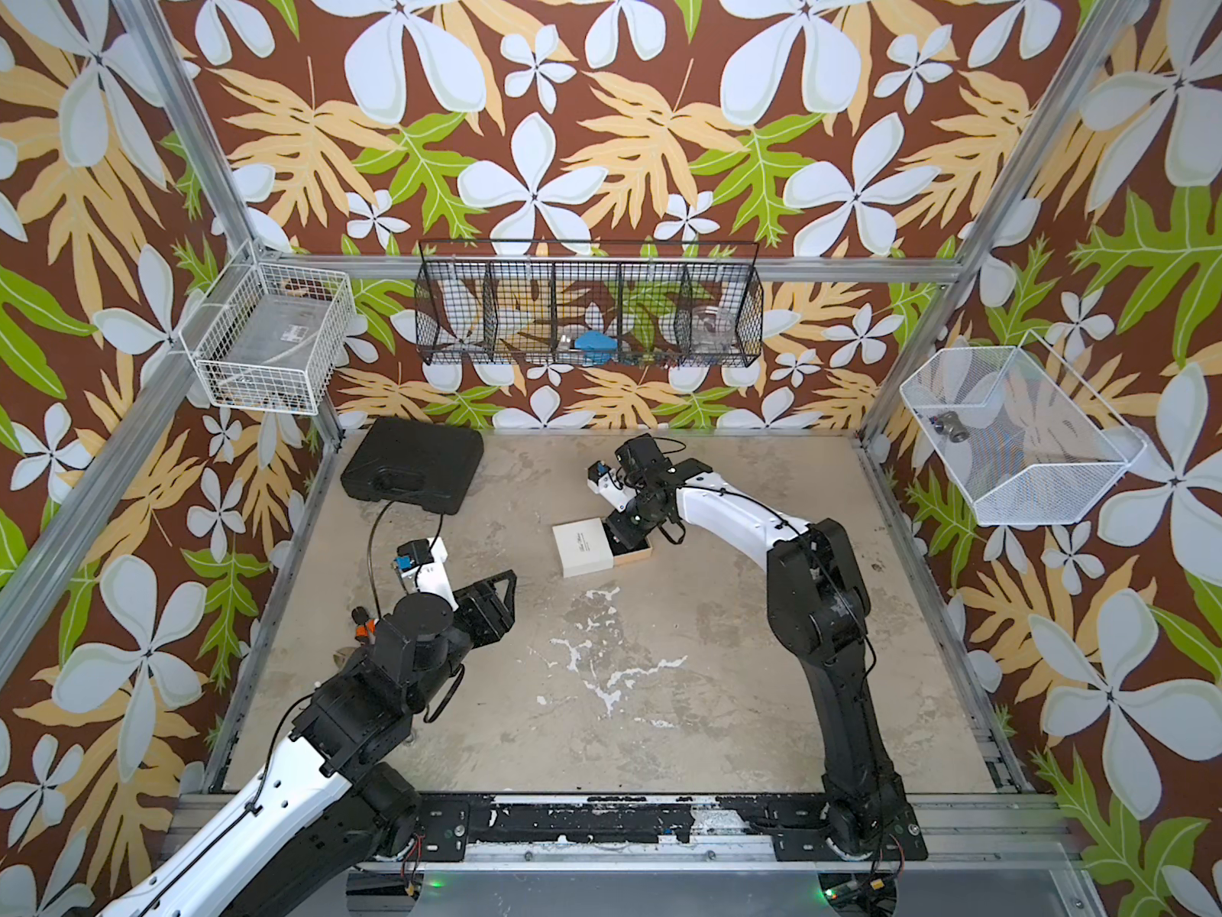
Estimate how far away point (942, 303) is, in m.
1.00
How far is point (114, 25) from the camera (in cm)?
67.9
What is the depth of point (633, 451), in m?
0.83
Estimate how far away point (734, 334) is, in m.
1.01
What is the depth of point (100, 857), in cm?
64.5
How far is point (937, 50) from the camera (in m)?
0.73
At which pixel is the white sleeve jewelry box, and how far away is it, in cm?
(583, 545), 100.7 cm
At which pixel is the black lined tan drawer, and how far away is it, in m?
(641, 549), 1.008 m
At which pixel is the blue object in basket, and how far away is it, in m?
(596, 346), 0.956 m
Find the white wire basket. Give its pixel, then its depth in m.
(269, 334), 0.868 m
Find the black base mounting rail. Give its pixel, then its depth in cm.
(796, 828), 75.7 cm
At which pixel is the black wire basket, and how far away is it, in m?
(519, 301), 0.996 m
